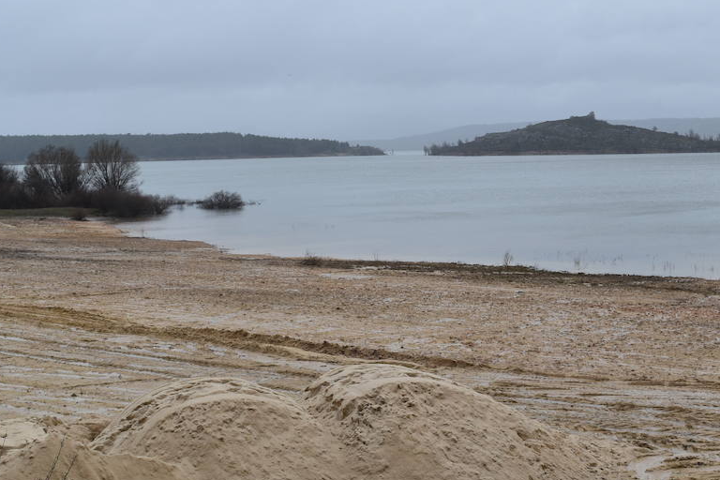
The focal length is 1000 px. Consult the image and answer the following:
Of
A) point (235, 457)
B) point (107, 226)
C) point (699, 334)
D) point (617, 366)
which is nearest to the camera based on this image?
point (235, 457)

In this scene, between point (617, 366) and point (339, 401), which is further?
point (617, 366)

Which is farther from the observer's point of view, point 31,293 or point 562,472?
point 31,293

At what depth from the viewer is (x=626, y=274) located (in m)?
29.7

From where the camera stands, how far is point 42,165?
71253 millimetres

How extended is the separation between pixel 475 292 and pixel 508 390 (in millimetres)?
10878

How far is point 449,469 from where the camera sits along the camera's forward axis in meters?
8.98

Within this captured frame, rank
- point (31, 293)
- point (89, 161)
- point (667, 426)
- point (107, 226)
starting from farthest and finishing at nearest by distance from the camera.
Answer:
point (89, 161), point (107, 226), point (31, 293), point (667, 426)

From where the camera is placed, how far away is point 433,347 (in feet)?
55.8

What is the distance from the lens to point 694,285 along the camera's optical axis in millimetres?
25276

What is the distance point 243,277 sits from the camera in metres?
28.8

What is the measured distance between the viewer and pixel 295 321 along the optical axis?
20.0 m

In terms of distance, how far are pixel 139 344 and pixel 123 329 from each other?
163 centimetres

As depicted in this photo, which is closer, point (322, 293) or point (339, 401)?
point (339, 401)

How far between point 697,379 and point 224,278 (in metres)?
16.5

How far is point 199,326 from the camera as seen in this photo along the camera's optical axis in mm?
19284

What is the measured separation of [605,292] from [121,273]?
549 inches

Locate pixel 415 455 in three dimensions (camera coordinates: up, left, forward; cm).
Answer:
(-195, -50, 899)

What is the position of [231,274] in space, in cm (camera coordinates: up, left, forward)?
(-102, 376, 2977)

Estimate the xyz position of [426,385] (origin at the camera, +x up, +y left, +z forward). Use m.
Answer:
(-1.40, -0.63, 9.55)

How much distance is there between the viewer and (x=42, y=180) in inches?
2722

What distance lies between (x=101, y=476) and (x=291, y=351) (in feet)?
26.7

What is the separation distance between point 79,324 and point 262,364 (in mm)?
4707
